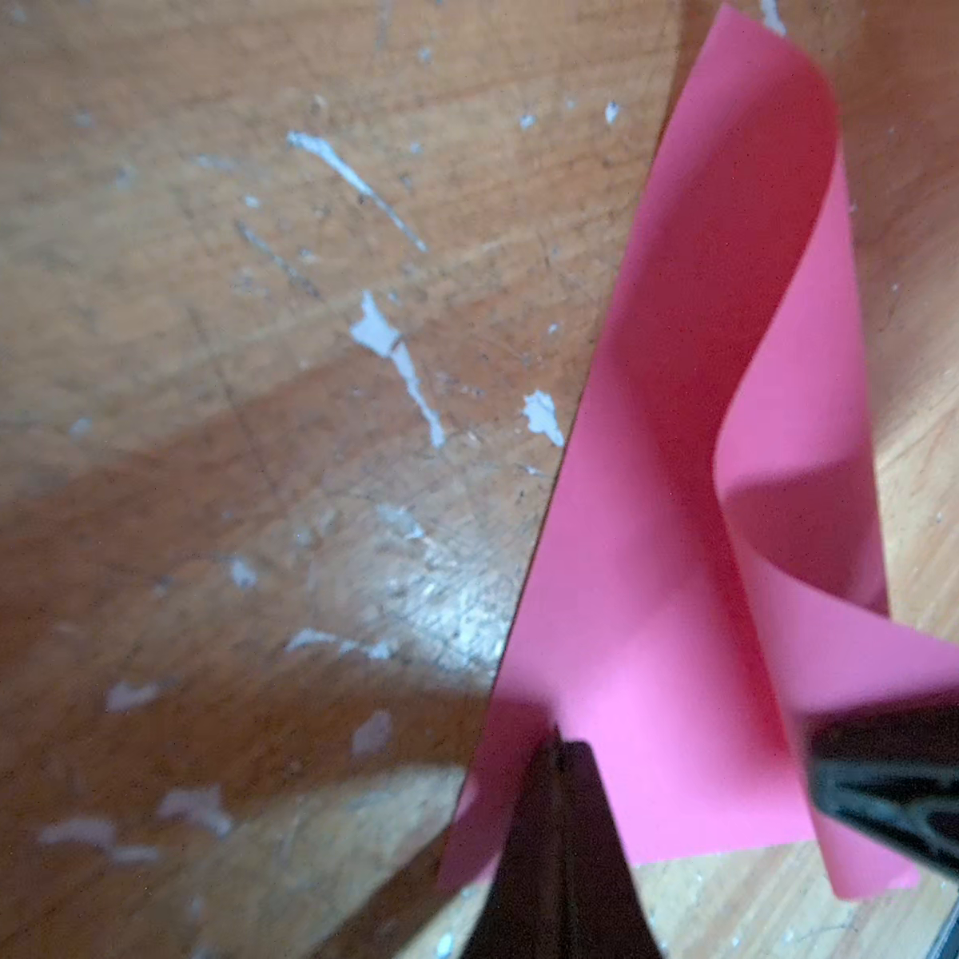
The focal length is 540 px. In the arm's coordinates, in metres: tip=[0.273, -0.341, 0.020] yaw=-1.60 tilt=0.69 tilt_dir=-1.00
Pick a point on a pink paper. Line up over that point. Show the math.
Pink paper: pixel (655, 515)
Spot straight below the gripper: (545, 758)
Offset right in the picture ≈ 0.024 m
Offset up in the picture ≈ 0.041 m
Picture right, in the arm's axes = (cos(yaw), sin(yaw)) = (cos(-1.60), sin(-1.60)) = (-0.029, -1.000)
Picture up, in the arm's axes = (-sin(yaw), cos(yaw)) = (1.000, -0.029)
Move = offset right × picture right + offset up × picture up = 0.024 × (-0.029, -1.000) + 0.041 × (1.000, -0.029) = (0.040, -0.025) m
New position = tip + move = (0.273, -0.341) + (0.040, -0.025) = (0.313, -0.366) m
Distance to move = √(0.040² + (-0.025)²) = 0.047 m
Lined up to begin with (within 0.02 m)? 0.047 ≥ 0.02, so no
